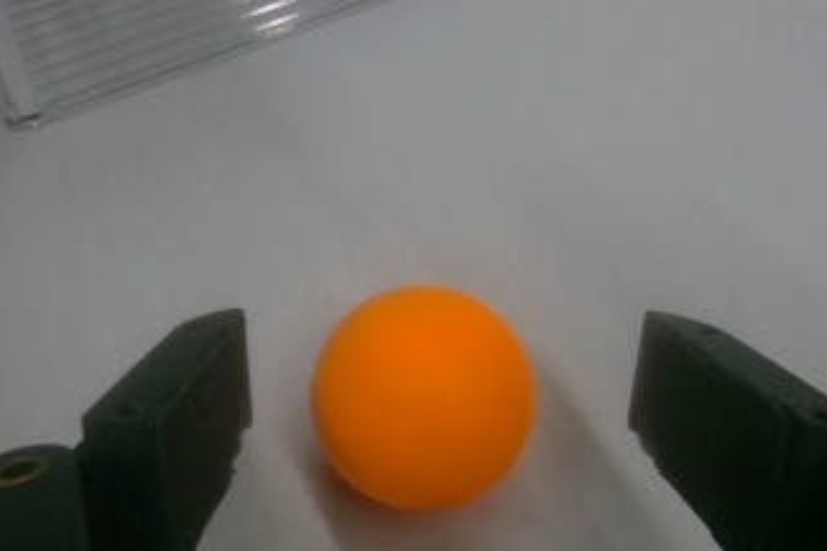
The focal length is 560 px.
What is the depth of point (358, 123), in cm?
17.5
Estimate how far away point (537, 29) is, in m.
0.197
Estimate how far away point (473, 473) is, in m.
0.092
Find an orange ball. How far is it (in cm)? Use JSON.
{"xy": [422, 394], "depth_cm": 8.7}
